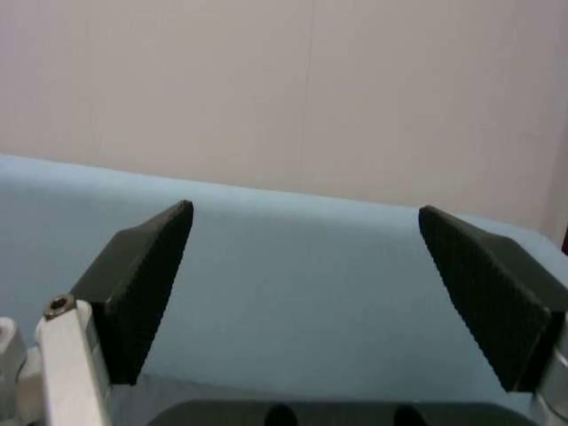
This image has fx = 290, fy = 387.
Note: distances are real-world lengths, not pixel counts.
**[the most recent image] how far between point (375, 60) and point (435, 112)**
0.130 metres

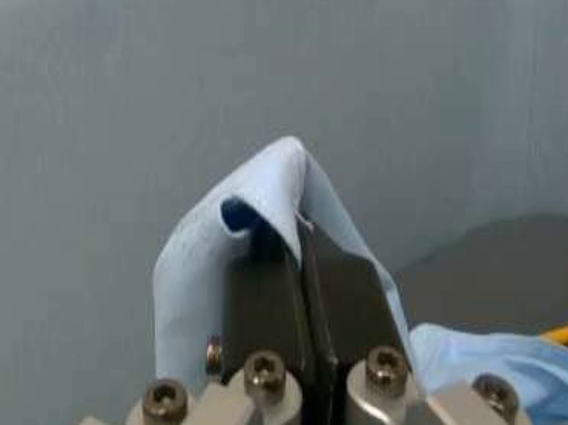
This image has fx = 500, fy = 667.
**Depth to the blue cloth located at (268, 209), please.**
0.129 metres

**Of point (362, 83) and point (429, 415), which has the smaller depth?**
Point (429, 415)

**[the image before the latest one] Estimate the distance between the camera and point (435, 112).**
0.519 metres

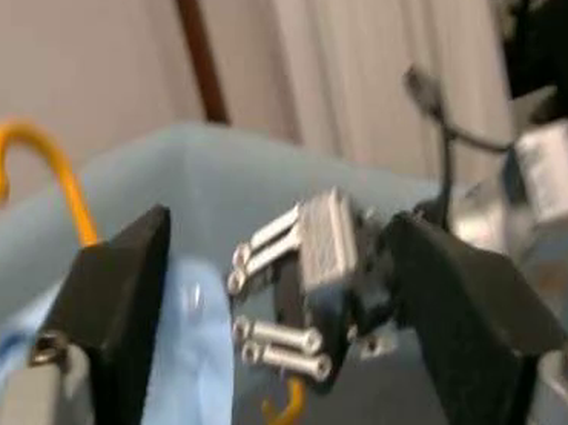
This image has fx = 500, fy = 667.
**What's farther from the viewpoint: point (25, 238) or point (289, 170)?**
Point (289, 170)

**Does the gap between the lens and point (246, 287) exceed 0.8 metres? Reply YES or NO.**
NO

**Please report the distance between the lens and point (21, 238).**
0.606 metres

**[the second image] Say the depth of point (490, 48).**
0.655 metres

